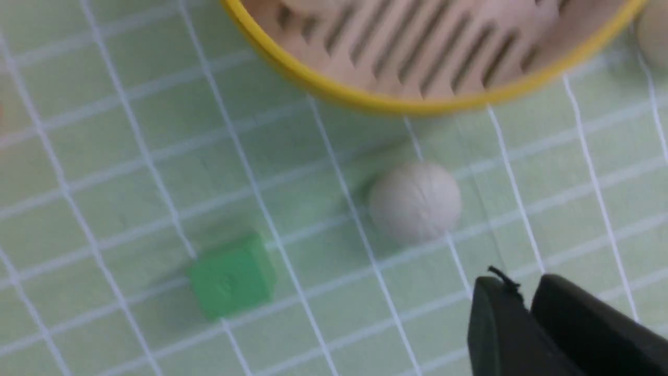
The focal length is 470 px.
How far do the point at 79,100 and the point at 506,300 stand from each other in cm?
24.9

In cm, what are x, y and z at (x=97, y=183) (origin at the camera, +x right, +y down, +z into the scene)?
(-13.4, -0.6, 26.5)

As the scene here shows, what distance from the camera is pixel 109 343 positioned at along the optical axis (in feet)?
0.912

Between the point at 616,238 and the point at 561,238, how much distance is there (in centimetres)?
3.5

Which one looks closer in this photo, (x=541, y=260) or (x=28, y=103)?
(x=28, y=103)

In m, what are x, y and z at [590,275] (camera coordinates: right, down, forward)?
(0.159, 0.051, 0.296)

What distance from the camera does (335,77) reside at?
9.58 inches

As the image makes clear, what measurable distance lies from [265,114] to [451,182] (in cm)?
11.0

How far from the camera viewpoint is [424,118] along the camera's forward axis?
0.275 meters

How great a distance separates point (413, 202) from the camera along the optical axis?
245 mm

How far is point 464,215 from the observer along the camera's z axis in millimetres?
285

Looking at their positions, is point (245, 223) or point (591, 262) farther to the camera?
point (591, 262)

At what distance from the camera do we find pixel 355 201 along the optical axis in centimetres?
27.8

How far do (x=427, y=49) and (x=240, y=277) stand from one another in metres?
0.154

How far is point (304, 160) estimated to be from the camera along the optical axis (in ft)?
0.895

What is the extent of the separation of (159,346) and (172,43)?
17.5cm

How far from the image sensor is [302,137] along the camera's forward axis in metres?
0.271

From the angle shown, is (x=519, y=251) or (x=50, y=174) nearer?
(x=50, y=174)

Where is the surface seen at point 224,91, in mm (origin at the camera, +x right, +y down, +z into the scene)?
(-63, -57, 265)

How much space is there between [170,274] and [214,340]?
0.048m

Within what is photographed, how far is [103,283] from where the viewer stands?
273 millimetres
